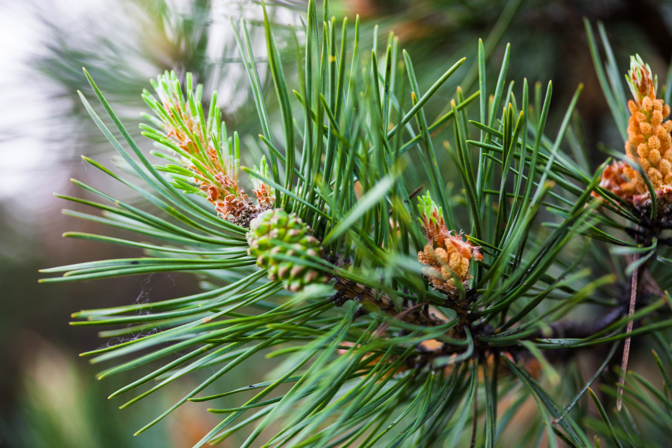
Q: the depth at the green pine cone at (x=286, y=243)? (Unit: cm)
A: 13.0 centimeters
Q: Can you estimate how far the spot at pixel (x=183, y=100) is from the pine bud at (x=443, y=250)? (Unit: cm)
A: 9.2 centimeters
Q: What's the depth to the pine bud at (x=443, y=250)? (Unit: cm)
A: 14.1 centimeters
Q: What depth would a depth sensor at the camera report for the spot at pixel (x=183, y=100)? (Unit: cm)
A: 14.7 centimeters
